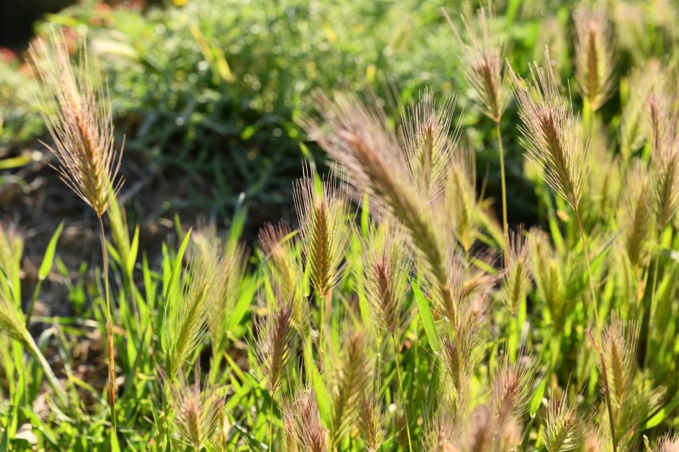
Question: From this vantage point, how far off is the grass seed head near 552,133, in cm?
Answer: It's 48.1 cm away.

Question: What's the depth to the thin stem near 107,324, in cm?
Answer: Depth: 50.3 cm.

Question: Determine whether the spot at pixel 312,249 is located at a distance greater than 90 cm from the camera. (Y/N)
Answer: N

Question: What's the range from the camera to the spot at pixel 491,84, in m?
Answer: 0.556 m or so.

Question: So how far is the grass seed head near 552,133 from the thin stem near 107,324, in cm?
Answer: roughly 22.8 cm

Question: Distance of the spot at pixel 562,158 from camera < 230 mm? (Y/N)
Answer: N

